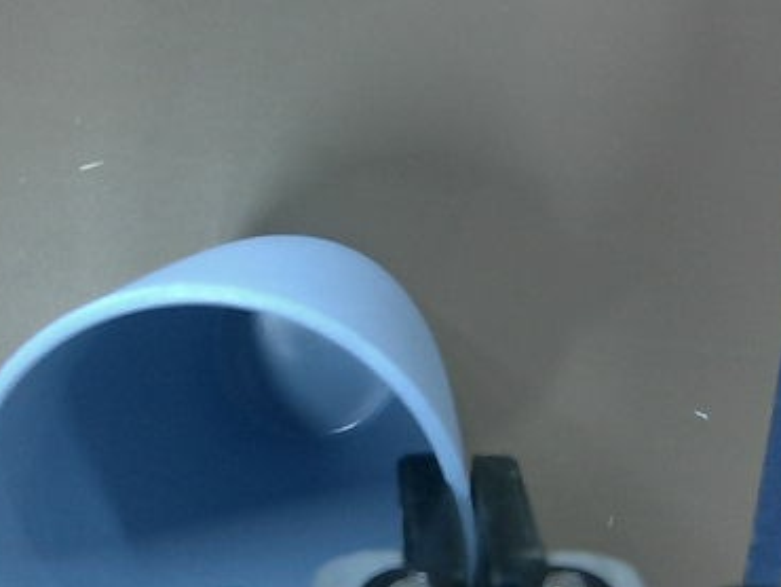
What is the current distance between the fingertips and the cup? 81 mm.
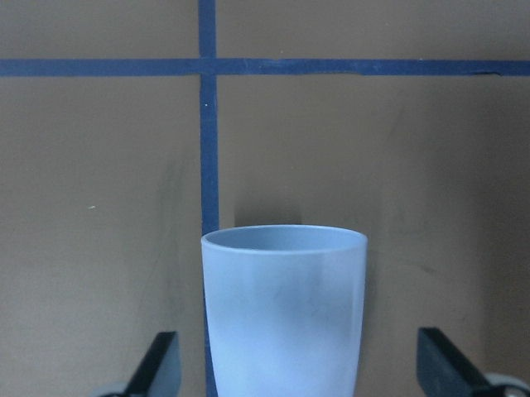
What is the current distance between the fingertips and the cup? 28 mm.
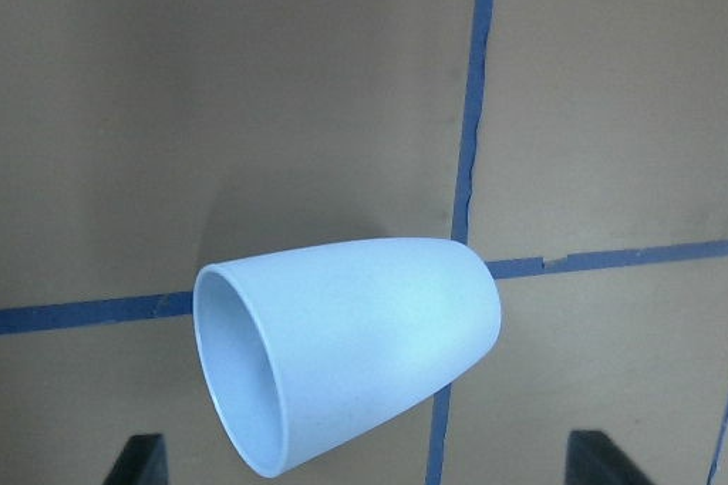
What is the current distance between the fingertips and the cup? 60 mm.
